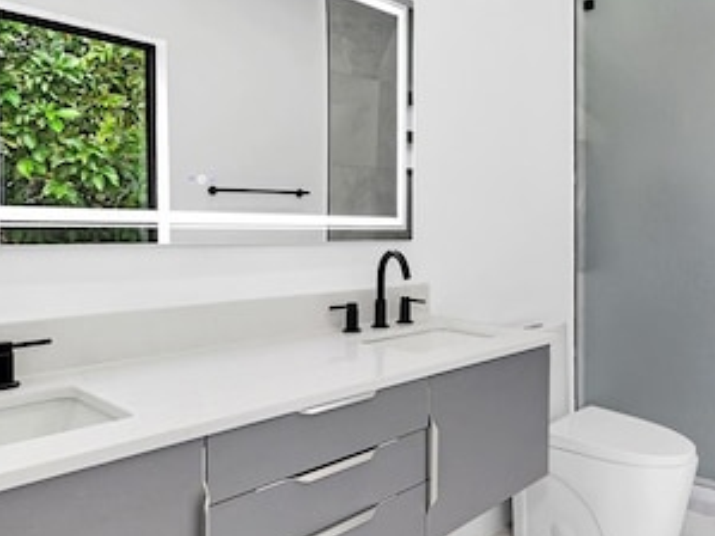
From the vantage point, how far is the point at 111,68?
1396mm

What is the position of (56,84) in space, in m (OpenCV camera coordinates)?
(-0.57, -0.36, 1.33)

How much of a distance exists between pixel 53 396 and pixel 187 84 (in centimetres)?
71

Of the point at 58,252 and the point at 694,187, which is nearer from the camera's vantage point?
the point at 58,252

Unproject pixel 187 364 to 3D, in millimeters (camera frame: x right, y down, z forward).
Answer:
(-327, 190, 1370)

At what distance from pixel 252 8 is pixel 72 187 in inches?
24.4

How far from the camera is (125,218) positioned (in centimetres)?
142

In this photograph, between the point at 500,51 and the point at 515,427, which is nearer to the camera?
the point at 515,427

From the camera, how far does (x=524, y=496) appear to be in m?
2.18

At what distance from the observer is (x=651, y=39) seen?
2447 millimetres

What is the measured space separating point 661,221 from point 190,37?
1.88 m

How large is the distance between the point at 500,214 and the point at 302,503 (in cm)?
140

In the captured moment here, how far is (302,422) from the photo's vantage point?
1098mm

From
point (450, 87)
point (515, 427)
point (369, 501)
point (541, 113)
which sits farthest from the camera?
point (541, 113)

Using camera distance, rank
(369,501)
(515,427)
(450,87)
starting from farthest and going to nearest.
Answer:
(450,87)
(515,427)
(369,501)

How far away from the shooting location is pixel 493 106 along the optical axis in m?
2.19

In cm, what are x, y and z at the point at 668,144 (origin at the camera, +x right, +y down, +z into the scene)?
(126, -50, 242)

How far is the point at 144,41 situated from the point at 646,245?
6.52 feet

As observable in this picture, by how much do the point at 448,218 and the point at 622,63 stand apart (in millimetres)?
1194

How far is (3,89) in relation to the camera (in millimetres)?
1265

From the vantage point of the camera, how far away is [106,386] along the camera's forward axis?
3.95 feet

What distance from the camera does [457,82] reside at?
2.06 m

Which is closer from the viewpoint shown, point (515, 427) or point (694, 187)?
point (515, 427)
